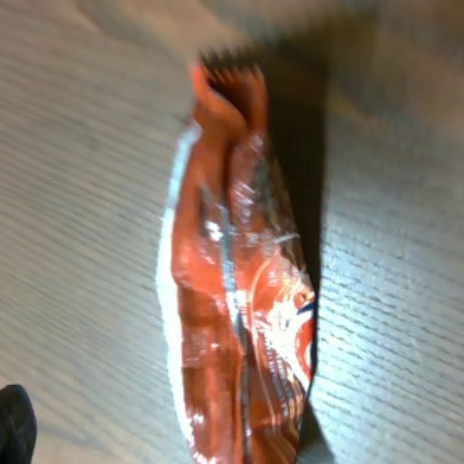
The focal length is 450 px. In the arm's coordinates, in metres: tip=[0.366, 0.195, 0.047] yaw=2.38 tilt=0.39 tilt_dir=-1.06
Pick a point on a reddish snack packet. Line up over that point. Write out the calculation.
Reddish snack packet: pixel (238, 296)
Spot straight below the gripper: (306, 314)
Gap right in the image ≈ -0.017 m
Gap up in the image ≈ 0.009 m
Image right, in the arm's axes = (cos(yaw), sin(yaw)) = (cos(2.38), sin(2.38)) = (-0.724, 0.690)
Image up, in the arm's axes = (-sin(yaw), cos(yaw)) = (-0.690, -0.724)
Move = gap right * image right + gap up * image up = -0.017 * (-0.724, 0.690) + 0.009 * (-0.690, -0.724) = (0.006, -0.018) m
New position = tip + move = (0.366, 0.195) + (0.006, -0.018) = (0.372, 0.177) m
Length of the move = sqrt(0.006^2 + (-0.018)^2) = 0.019 m
Lined up already (within 0.02 m)? 0.019 < 0.02, so yes
